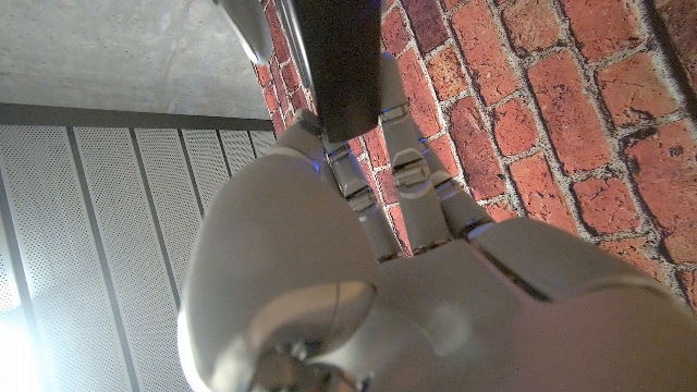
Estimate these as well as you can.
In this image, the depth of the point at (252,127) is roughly 64 inches.
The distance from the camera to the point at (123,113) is 45 inches.
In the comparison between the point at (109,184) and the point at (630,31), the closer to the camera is the point at (630,31).
